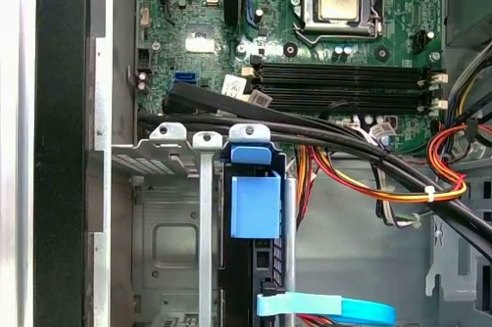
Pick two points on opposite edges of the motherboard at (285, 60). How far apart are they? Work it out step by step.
True size ≈ 24.2 cm
Endpoints: (136, 60), (440, 60)
Size in the image = 440 - 136 = 304 px
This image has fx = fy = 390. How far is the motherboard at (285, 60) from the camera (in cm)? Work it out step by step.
Distance = focal length * true size / size in the image = 390 * 24.2 / 304 = 31.0 cm
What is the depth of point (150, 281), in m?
0.312
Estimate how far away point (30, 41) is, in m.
0.312
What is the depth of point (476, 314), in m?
0.272
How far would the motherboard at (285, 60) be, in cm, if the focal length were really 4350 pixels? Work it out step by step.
Distance = focal length * true size / size in the image = 4350 * 24.2 / 304 = 346.3 cm
